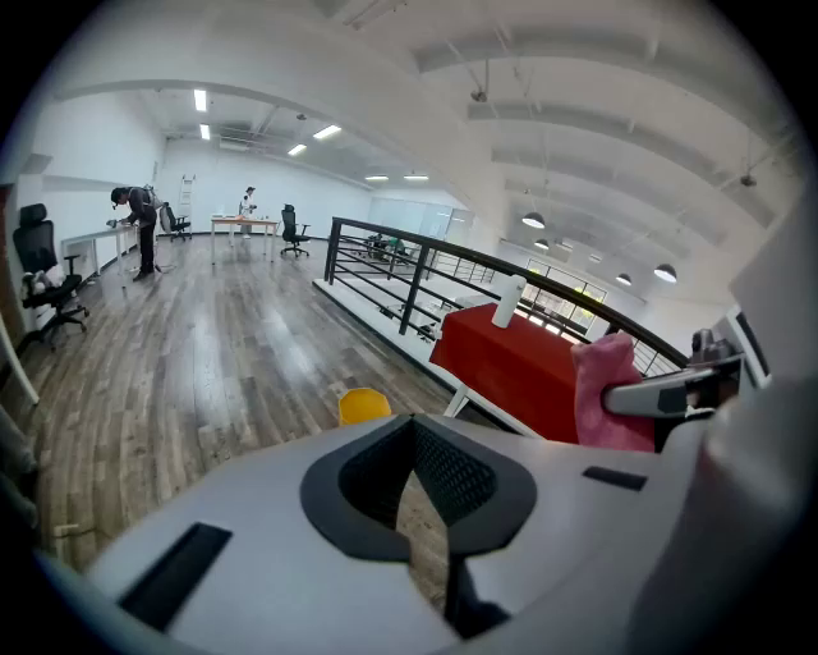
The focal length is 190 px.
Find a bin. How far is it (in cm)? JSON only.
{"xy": [364, 406], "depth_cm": 86.8}
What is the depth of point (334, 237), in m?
2.295
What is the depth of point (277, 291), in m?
2.159
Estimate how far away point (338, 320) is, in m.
1.937
